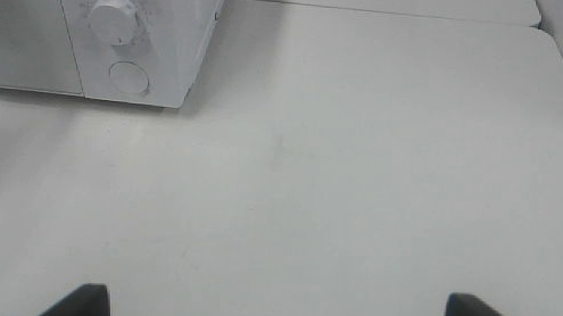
Any idea how wide the round button located at 130,79 is, in inches? Just the number.
1.3

The round button located at 130,79 — depth, in inches? Just the number.
20.0

